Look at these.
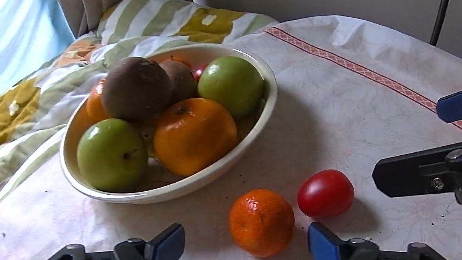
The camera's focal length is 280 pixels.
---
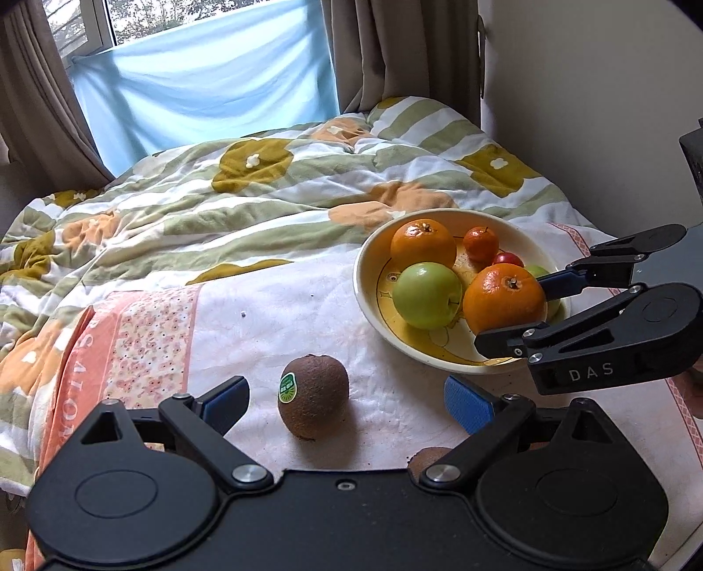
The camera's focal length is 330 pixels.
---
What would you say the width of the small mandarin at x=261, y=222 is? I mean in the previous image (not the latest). around 39 mm
